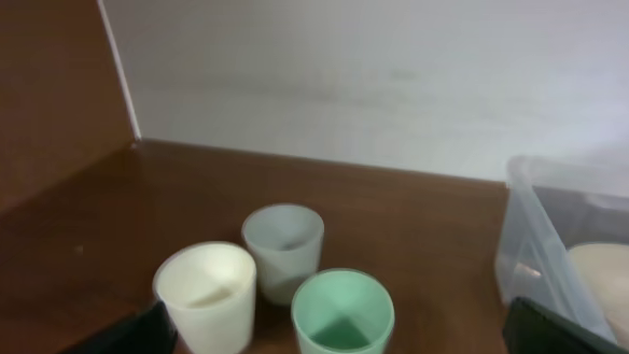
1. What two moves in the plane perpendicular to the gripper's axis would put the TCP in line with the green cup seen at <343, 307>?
0.1 cm to the right / 15.4 cm down.
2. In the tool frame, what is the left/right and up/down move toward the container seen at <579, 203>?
26.3 cm to the right / 10.6 cm down.
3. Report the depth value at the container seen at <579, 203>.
38.4 cm.
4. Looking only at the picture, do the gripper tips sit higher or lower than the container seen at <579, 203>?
Lower.
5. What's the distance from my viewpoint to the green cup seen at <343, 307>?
31.0 cm.
